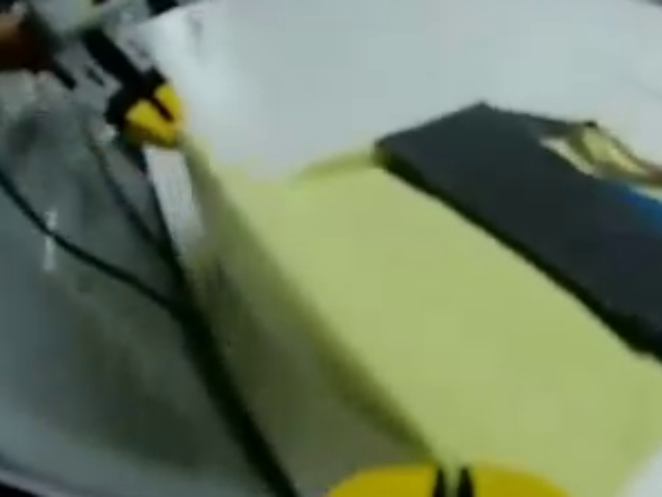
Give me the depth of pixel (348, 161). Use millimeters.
437 millimeters.
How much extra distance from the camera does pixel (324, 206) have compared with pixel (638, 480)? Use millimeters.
216 millimeters.
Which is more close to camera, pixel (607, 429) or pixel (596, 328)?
Pixel (607, 429).
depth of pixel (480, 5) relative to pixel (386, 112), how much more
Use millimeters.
342 millimeters.
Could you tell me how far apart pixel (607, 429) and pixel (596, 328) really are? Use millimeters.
70 millimeters.
